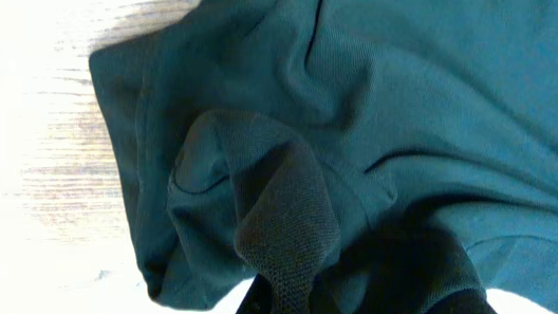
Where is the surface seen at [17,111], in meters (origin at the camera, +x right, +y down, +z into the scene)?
(-0.167, -0.029, 0.226)

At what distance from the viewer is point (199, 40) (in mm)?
206

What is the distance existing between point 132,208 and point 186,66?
0.108 m

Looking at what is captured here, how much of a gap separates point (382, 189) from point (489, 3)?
0.440ft

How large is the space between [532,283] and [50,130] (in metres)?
0.381

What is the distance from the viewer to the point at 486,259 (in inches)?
10.17

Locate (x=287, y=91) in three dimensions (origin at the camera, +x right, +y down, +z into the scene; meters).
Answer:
(0.006, -0.040, 0.214)

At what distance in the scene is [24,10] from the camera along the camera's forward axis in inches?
8.08

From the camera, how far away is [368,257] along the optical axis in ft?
0.804

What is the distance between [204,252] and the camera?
0.720ft

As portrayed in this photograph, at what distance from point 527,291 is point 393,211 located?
0.147 meters

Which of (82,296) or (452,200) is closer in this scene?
(452,200)

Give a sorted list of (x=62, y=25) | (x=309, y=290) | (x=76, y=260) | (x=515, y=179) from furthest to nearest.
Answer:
(x=76, y=260)
(x=515, y=179)
(x=62, y=25)
(x=309, y=290)

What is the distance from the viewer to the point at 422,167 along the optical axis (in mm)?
232

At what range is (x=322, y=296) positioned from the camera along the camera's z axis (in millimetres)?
74

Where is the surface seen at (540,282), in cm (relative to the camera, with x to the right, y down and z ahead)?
(21.5, 10.4, 26.8)

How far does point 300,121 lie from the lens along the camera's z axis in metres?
0.221

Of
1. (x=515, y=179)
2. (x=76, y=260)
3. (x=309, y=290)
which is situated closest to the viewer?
(x=309, y=290)

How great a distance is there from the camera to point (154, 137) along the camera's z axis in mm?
219

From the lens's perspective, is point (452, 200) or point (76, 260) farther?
point (76, 260)

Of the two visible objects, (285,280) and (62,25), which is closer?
(285,280)

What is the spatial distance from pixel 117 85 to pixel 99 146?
47 mm

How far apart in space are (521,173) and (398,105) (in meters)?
0.110
